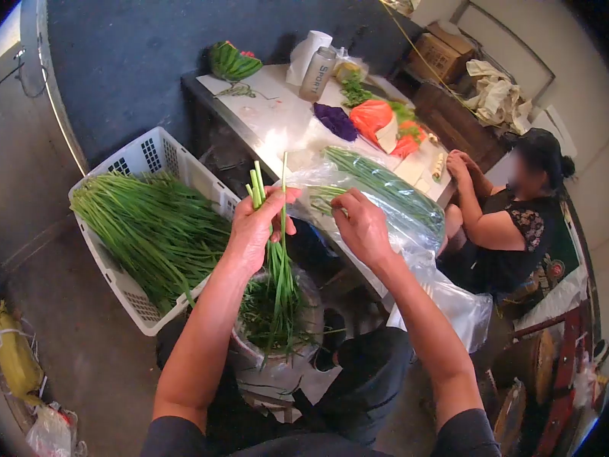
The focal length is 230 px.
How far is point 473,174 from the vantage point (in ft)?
2.582

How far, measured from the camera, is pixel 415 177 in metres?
0.658

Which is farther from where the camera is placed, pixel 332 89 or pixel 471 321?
pixel 332 89

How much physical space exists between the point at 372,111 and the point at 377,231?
51.5 cm

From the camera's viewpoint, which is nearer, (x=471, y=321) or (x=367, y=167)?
(x=367, y=167)

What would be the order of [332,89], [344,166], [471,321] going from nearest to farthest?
[344,166] → [471,321] → [332,89]

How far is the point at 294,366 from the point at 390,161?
2.447ft

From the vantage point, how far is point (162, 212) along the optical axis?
1.625ft

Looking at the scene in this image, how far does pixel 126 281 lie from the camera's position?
0.399 metres

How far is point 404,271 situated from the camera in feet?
1.068

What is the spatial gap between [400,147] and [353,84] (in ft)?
1.143

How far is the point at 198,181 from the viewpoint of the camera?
1.821ft

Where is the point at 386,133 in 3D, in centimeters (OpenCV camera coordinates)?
(25.8, -29.6, 65.4)

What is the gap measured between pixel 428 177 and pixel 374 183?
0.312 metres

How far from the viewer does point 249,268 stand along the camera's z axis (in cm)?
29.6

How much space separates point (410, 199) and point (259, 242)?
0.413 meters

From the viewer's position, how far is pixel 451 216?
72.0cm

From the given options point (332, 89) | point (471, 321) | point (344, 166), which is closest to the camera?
point (344, 166)

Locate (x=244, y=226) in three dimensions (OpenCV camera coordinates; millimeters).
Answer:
(-76, -3, 289)

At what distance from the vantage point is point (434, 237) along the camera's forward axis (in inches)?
20.59

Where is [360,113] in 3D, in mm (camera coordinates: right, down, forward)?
(184, -369, 669)

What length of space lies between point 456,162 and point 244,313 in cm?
91.7
